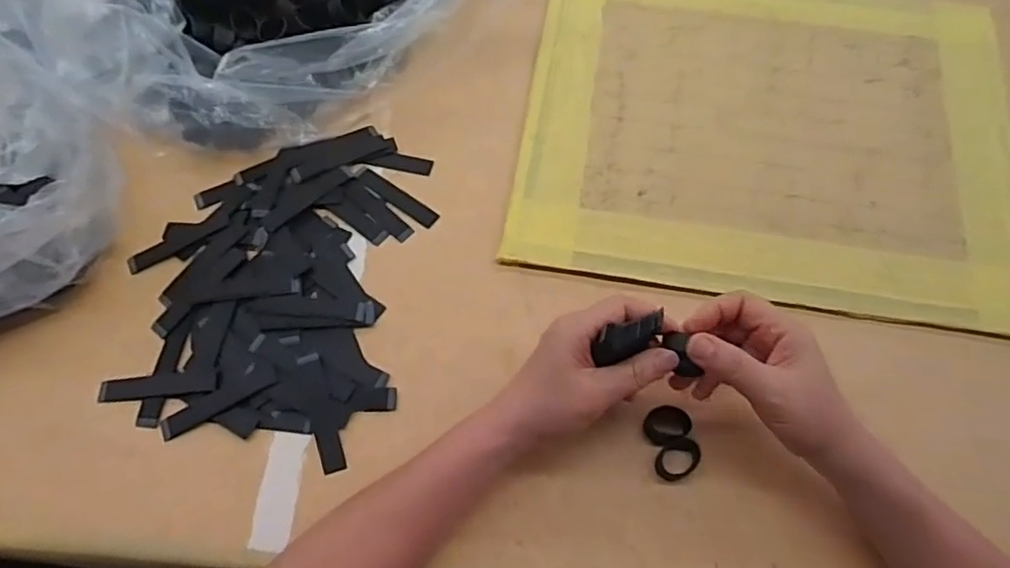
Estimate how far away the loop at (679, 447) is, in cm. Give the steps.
Edge pixels: (654, 459), (700, 459)
Physical span ≈ 3.4 cm
Span in pixels = 700 − 654 = 46 px
Focal length ≈ 620 px
Depth = focal length × physical span ÷ span in pixels = 620 × 3.4 ÷ 46 = 45.8 cm
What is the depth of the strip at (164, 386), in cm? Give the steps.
Edge pixels: (99, 391), (216, 381)
Physical span ≈ 9.1 cm
Span in pixels = √((216 − 99)² + (391 − 381)²) = 117 px
Depth = focal length × physical span ÷ span in pixels = 620 × 9.1 ÷ 117 = 48.2 cm
